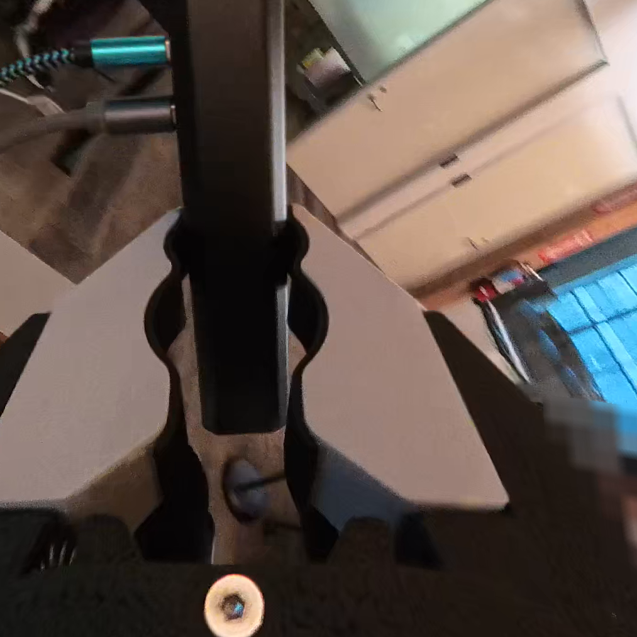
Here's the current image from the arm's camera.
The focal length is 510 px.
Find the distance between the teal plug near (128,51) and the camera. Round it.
approximately 0.1 metres
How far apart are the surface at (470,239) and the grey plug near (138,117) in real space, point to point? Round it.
approximately 5.3 metres
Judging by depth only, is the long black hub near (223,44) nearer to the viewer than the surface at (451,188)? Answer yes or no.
yes
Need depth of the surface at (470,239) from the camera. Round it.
approximately 5.2 metres
